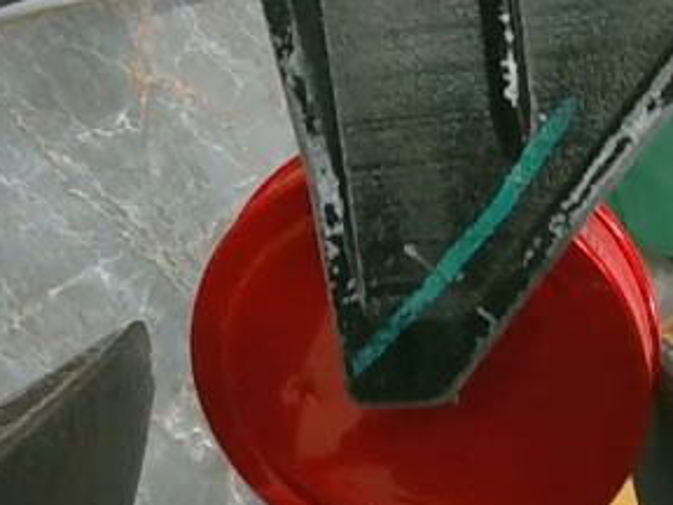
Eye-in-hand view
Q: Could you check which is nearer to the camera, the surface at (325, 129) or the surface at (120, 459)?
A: the surface at (325, 129)
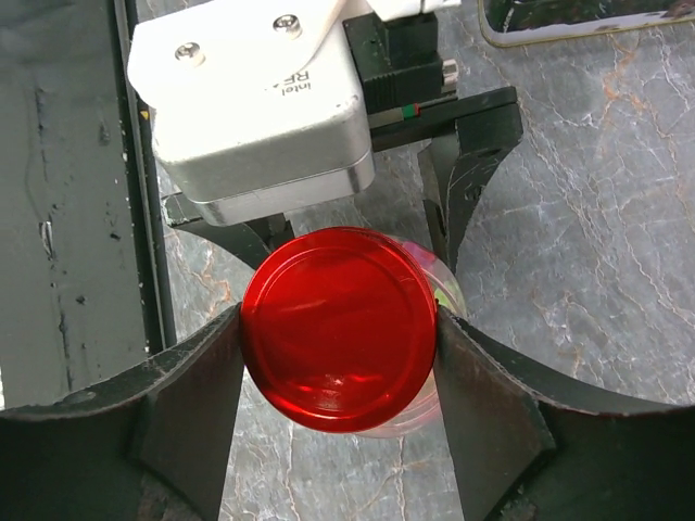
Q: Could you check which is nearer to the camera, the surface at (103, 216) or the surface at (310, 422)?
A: the surface at (310, 422)
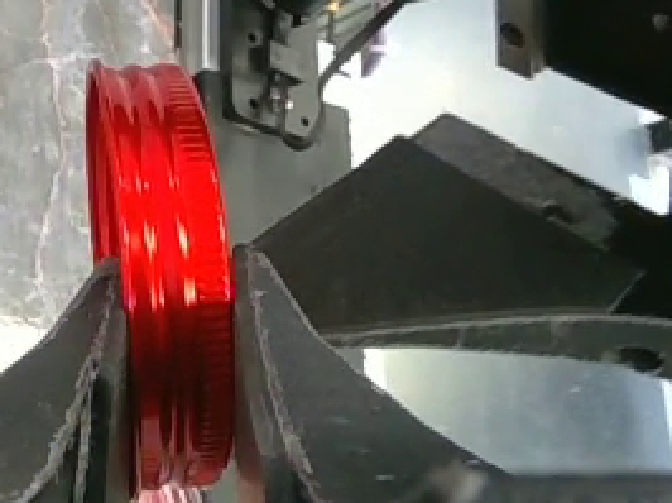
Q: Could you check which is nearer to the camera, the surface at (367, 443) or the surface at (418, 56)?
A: the surface at (367, 443)
